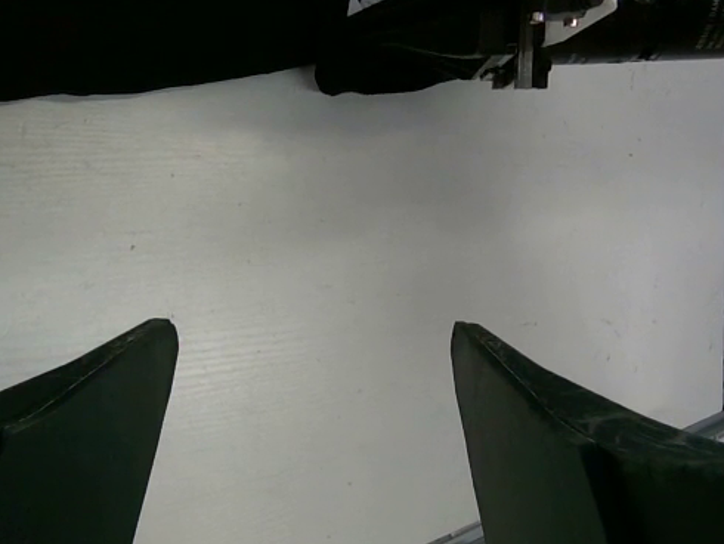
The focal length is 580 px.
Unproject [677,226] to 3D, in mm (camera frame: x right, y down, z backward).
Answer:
(334, -48, -628)

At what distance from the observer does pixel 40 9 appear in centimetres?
26.9

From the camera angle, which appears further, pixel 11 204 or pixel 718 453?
pixel 11 204

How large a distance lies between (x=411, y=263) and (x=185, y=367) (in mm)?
176

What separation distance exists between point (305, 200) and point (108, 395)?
273 mm

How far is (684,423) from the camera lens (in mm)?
664

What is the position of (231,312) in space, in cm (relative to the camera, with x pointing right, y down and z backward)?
(-7.9, 2.4, -34.6)

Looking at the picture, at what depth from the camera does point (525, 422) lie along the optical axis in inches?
3.66

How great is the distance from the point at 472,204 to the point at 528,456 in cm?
37.6

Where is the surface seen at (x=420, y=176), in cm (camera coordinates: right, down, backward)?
(4.2, -6.9, -42.3)

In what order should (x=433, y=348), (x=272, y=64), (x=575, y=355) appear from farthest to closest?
(x=575, y=355), (x=433, y=348), (x=272, y=64)

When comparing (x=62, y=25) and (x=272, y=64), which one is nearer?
(x=62, y=25)

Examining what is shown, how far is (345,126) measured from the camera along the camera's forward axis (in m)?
0.38

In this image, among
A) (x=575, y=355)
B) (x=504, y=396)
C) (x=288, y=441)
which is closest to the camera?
(x=504, y=396)

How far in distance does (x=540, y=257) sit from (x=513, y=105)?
0.13m

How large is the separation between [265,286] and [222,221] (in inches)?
1.92

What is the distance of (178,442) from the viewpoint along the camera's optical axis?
332 millimetres

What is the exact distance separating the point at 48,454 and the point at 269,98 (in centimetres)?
29.9

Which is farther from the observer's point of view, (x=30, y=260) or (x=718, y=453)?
(x=30, y=260)

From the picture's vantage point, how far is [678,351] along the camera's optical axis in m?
0.65

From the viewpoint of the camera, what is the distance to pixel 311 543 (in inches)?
15.33

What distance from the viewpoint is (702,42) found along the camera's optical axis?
11.03 inches

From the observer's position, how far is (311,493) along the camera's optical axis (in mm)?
387
